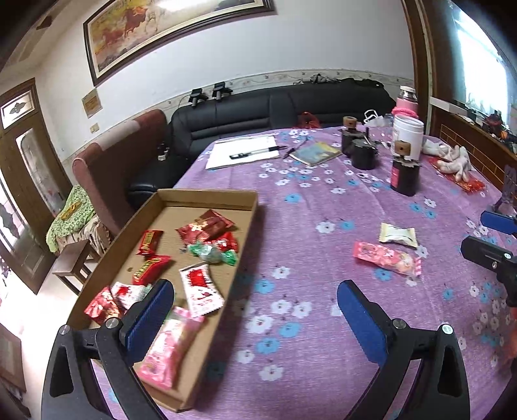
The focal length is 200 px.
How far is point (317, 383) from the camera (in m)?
0.130
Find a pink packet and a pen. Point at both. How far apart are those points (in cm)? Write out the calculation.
Pink packet: at (399, 261), depth ≈ 18.6 cm
Pen: at (275, 148), depth ≈ 49.9 cm
Offset in the image plane ≈ 27.1 cm
Depth offset = 49.9 − 18.6 = 31.3 cm
Distance = √(offset in the image plane² + depth offset²) = √(27.1² + 31.3²) = 41.4 cm
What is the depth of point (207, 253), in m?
0.241
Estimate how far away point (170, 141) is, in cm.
142.2
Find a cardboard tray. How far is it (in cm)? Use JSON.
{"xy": [171, 209], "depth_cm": 35.8}
